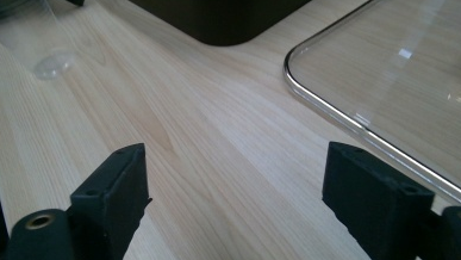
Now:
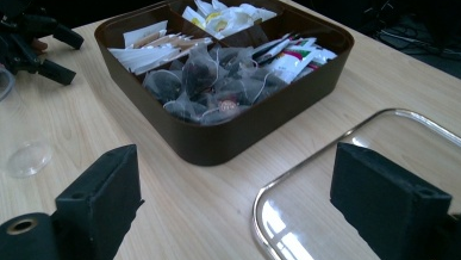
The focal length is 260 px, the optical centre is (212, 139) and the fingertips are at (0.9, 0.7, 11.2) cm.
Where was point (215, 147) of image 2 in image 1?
[239, 20]
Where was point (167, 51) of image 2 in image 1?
out of view
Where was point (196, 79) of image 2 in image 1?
out of view
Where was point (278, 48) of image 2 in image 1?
out of view
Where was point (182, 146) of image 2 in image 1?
[204, 29]
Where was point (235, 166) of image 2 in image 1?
[260, 42]
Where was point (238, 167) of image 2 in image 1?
[263, 43]
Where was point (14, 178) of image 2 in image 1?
[43, 79]
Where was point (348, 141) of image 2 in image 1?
[370, 7]
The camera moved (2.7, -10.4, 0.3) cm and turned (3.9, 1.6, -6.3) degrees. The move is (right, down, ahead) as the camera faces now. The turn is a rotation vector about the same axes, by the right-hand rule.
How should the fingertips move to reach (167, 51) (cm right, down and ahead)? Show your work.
In image 1: out of view, so can't triangulate
Estimated depth ≈ 31.4 cm
Right of the camera = (x − centre x) × depth ÷ focal length = (167 − 212) × 31.4 ÷ 260 = -5.4 cm
Down from the camera = (y − centre y) × depth ÷ focal length = (51 − 139) × 31.4 ÷ 260 = -10.6 cm
From the fingertips = (right, down, depth) − fingertips = (-5.4, -10.6, 31.4) − (0.9, 0.7, 11.2) = (-6.3, -11.3, 20.2) cm
Between the fingers? no
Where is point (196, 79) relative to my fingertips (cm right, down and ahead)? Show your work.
In image 1: out of view, so can't triangulate
Estimated depth ≈ 28.1 cm
Right of the camera = (x − centre x) × depth ÷ focal length = (196 − 212) × 28.1 ÷ 260 = -1.7 cm
Down from the camera = (y − centre y) × depth ÷ focal length = (79 − 139) × 28.1 ÷ 260 = -6.5 cm
From the fingertips = (right, down, depth) − fingertips = (-1.7, -6.5, 28.1) − (0.9, 0.7, 11.2) = (-2.6, -7.2, 16.9) cm
Between the fingers? no
